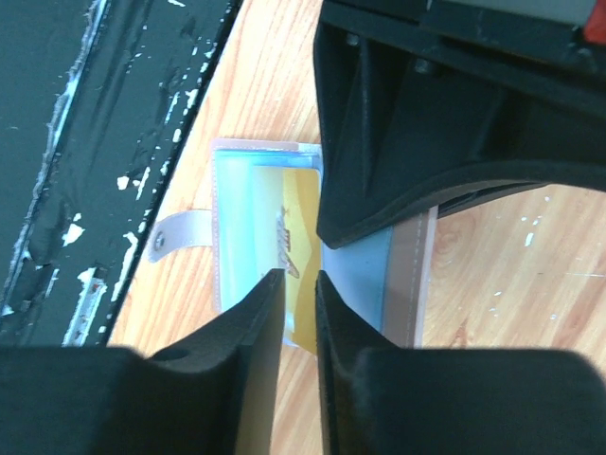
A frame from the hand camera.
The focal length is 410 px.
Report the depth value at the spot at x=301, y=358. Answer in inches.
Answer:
Around 10.2 inches.
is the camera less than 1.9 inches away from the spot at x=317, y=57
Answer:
Nope.
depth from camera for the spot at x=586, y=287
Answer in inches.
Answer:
Around 9.8 inches.
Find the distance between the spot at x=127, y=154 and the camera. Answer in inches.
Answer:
Around 9.4 inches.
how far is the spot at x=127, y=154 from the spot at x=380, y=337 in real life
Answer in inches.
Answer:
Around 8.1 inches.
